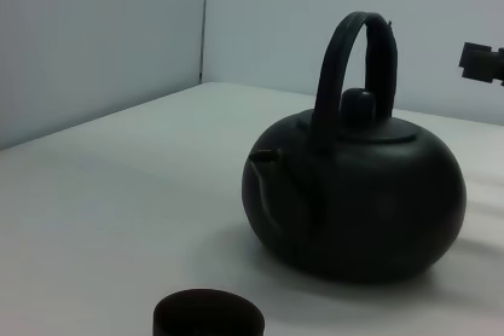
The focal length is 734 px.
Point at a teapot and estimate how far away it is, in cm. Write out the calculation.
Location: (355, 196)
Edges: (296, 114), (460, 228)
Size in pixels = √((460 - 296)² + (228 - 114)²) = 200 px
Actual size ≈ 11.5 cm
Depth = focal length · actual size / size in pixels = 734 · 11.5 / 200 = 42.2 cm
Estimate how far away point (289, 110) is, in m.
0.85
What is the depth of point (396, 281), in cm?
44.2
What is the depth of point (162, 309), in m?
0.35
